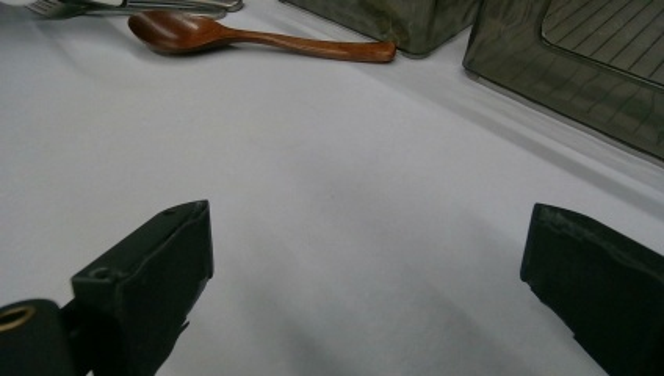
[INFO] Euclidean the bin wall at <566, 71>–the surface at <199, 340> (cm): 18.8
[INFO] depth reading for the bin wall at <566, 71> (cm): 15.4
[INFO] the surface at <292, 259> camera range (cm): 13.2
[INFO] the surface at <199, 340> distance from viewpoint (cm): 11.5
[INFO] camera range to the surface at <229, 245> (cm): 13.7
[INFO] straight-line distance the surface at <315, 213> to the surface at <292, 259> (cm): 2.2
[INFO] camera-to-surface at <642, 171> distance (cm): 14.7
